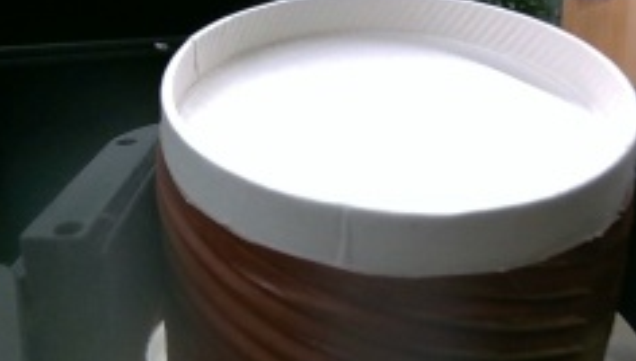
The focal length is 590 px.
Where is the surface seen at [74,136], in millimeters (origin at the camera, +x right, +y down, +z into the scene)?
(-524, -97, 1260)

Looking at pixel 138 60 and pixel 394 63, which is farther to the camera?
pixel 138 60

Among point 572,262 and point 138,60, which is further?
point 138,60

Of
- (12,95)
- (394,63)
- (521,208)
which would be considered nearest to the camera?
(521,208)

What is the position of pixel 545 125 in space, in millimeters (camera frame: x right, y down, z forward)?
(32, -8, 80)

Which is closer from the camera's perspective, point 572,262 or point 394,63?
point 572,262

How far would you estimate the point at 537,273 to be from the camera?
6.6cm

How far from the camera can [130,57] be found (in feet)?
4.27

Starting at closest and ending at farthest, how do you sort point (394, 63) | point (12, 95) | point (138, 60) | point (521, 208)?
point (521, 208), point (394, 63), point (12, 95), point (138, 60)

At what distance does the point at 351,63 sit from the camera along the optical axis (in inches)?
3.69

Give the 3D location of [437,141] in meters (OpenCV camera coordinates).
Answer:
(0.016, -0.005, 0.078)

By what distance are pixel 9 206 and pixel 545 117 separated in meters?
1.31

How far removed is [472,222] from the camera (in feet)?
0.20

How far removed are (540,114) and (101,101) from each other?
51.56 inches

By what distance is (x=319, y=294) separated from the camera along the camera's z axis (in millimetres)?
65

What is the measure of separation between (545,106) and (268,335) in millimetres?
51

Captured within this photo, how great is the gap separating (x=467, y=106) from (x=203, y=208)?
0.135 ft

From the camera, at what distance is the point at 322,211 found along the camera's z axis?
0.204 feet

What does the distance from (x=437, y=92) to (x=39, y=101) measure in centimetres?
127.0

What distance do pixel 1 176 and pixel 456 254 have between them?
51.27 inches

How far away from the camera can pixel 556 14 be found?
437.0cm

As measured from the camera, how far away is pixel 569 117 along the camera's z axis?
0.08 m

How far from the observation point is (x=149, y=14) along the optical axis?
1316 millimetres
